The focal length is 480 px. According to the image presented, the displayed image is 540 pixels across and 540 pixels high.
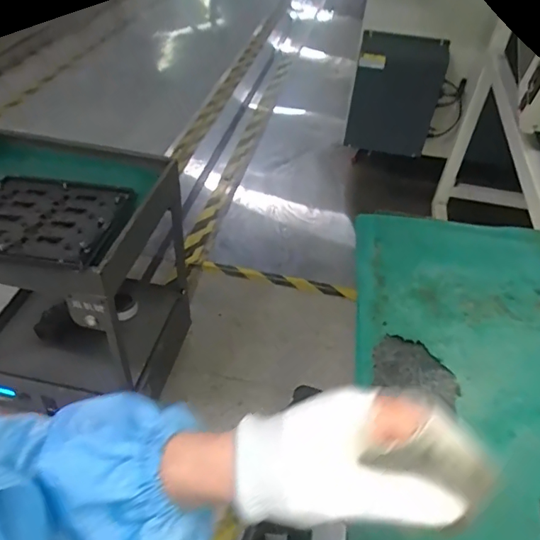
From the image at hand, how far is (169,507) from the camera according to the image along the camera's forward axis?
29.3 centimetres

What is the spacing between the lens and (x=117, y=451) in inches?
11.51

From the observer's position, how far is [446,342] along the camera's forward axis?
0.517m

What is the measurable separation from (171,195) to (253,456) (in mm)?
812

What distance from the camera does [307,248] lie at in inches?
68.01

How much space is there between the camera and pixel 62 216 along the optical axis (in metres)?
0.947

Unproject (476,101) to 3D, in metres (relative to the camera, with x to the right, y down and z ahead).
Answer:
(0.593, -0.484, 1.384)

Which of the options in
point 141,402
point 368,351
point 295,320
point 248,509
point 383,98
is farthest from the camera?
point 383,98

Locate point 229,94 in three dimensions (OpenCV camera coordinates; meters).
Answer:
(-0.201, -0.880, 2.418)

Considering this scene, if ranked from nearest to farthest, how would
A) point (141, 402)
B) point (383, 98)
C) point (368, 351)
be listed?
point (141, 402), point (368, 351), point (383, 98)

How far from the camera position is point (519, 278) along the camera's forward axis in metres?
0.590

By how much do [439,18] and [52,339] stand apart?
1.450m

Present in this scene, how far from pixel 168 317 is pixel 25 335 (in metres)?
0.361

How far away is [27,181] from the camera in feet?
3.609

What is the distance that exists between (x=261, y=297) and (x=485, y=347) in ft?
3.499

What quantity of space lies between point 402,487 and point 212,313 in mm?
1261

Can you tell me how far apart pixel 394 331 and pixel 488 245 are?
209 millimetres

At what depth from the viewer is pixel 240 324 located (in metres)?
1.469

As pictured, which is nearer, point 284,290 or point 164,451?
point 164,451

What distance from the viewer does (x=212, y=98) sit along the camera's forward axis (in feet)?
7.666

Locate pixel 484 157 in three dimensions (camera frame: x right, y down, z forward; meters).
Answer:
(0.685, -0.359, 1.539)

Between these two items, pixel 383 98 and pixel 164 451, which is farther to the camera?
pixel 383 98
